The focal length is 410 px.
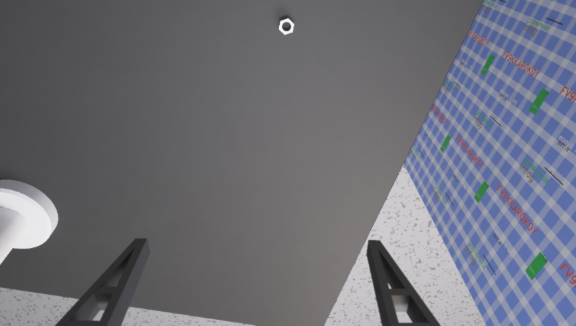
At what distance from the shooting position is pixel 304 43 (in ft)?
1.29

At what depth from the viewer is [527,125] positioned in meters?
0.77

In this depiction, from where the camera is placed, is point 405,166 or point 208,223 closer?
point 208,223

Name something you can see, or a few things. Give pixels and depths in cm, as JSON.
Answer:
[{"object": "nut", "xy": [282, 22], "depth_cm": 37.5}]

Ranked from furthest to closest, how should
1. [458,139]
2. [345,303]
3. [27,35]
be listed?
[345,303] > [458,139] > [27,35]

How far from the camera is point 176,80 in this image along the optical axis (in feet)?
1.34

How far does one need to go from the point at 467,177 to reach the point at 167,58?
0.75 metres

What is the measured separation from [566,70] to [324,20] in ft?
1.80

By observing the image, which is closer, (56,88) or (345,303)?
(56,88)

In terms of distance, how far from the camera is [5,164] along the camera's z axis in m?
0.45

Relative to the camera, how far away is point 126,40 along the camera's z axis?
0.39m

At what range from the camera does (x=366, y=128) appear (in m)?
0.44

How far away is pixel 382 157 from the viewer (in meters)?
0.46

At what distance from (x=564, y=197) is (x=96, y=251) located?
70.2 centimetres

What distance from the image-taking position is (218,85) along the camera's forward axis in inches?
16.26

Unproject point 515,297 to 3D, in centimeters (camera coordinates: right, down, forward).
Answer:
(39.4, 23.3, 70.7)

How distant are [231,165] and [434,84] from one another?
23.4cm

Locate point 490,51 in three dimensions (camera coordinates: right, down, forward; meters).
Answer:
(0.463, -0.255, 0.931)
